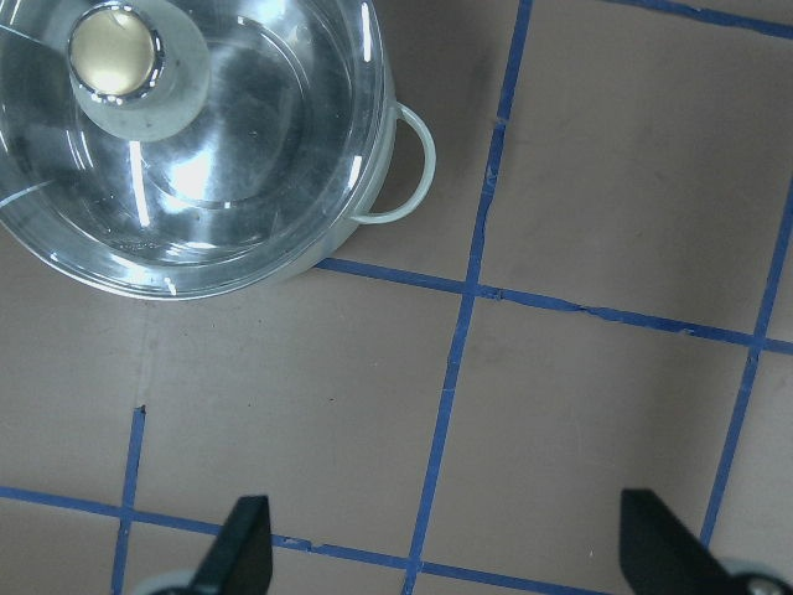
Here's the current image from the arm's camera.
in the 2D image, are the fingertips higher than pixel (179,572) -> yes
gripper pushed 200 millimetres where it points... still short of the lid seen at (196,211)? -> yes
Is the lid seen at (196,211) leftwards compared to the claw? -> yes
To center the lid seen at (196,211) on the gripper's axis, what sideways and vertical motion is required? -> left 155 millimetres, then up 96 millimetres
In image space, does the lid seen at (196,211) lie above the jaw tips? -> yes
